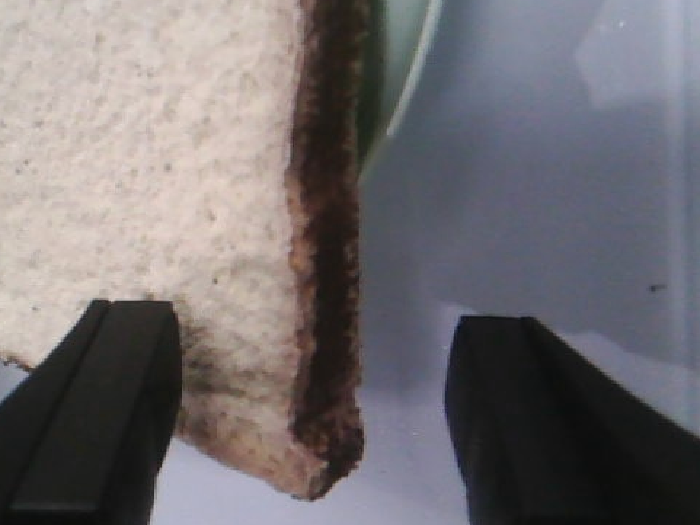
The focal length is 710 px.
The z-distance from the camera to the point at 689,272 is 4.8 in.
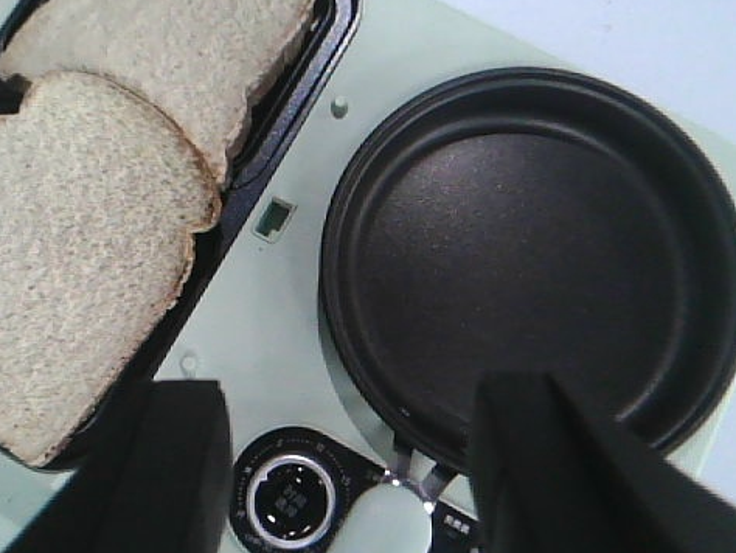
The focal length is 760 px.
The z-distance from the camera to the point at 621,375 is 12.2 in.
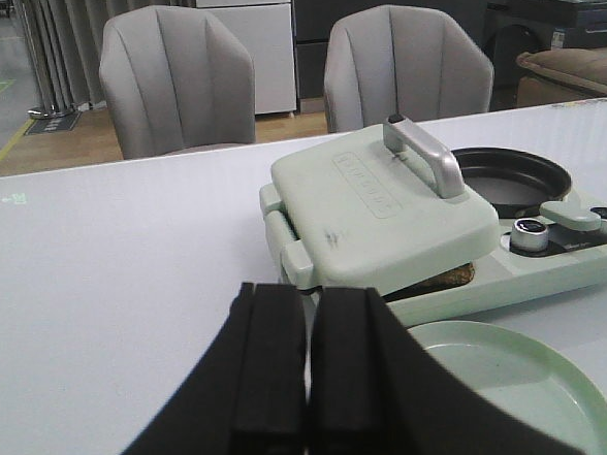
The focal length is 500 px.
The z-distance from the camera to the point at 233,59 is 65.3 in.
